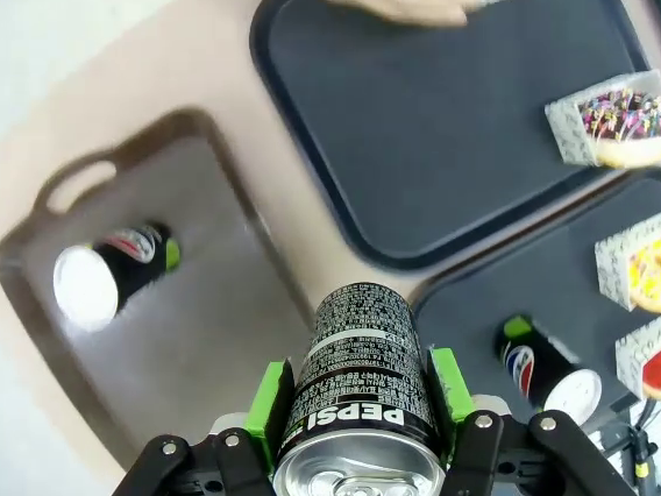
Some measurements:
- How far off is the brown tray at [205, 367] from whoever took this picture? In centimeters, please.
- ~38.0 centimeters
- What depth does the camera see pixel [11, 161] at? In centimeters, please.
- ~33.6 centimeters
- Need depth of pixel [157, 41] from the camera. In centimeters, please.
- ~31.3 centimeters
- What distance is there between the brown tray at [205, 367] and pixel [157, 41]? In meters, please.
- ~0.301 meters
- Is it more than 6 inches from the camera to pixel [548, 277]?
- yes
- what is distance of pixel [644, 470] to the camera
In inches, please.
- ~22.4 inches
